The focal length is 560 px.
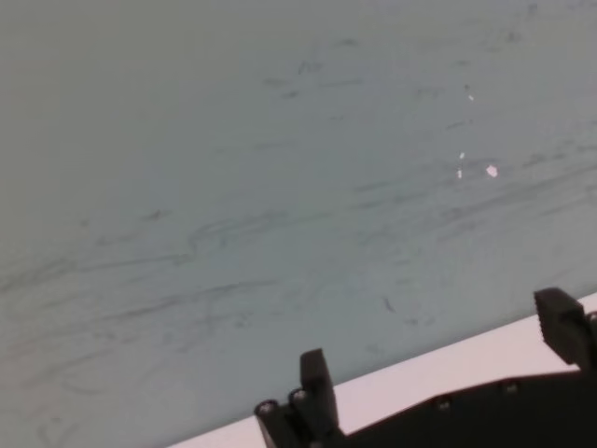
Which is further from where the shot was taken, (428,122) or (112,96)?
(428,122)

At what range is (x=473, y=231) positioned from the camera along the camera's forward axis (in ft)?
1.424

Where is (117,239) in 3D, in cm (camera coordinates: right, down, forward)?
(-12.5, 0.3, 37.2)

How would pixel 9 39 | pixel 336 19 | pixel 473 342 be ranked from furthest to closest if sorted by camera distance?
1. pixel 473 342
2. pixel 336 19
3. pixel 9 39

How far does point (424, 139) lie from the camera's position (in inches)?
16.23

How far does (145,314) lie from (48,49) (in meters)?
0.178

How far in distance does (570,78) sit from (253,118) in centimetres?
24.6

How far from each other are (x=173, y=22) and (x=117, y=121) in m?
0.072

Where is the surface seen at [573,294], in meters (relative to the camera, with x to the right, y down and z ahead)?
(0.220, 0.049, 0.465)

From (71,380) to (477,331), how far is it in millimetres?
303

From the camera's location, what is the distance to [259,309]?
404 mm

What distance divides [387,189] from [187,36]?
0.172 m

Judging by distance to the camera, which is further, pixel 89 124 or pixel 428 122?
pixel 428 122

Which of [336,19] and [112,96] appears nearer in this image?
[112,96]

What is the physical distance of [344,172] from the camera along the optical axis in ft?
1.319

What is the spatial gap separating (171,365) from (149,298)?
0.051 m

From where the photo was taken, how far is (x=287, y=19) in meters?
0.373

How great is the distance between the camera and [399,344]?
1.428 ft

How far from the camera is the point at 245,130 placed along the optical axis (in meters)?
0.380

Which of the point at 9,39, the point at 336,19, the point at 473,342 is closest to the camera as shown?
the point at 9,39

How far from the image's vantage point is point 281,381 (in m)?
0.417

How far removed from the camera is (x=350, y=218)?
409 millimetres

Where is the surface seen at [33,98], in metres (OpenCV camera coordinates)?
(-0.166, -0.083, 0.345)
